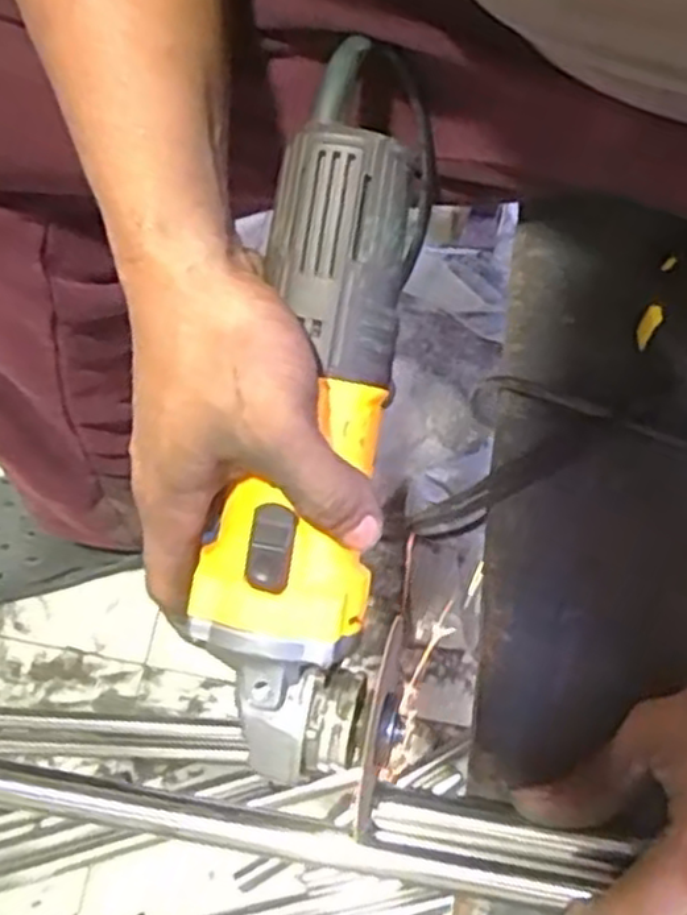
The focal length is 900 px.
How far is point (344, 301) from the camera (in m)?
0.344
